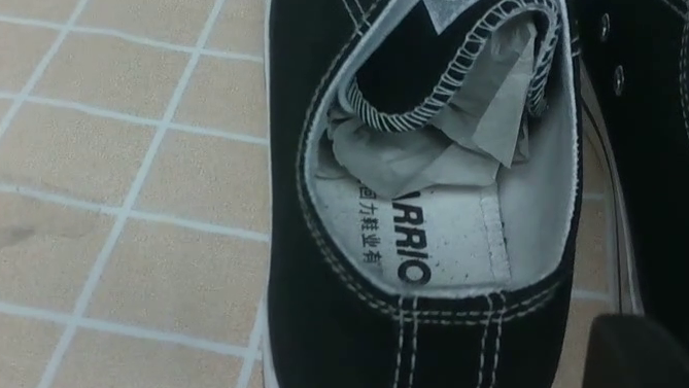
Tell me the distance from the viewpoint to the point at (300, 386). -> 196 mm
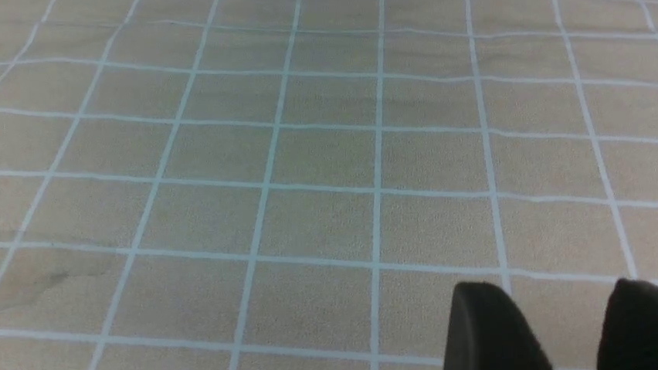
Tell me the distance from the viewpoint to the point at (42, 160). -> 308 mm
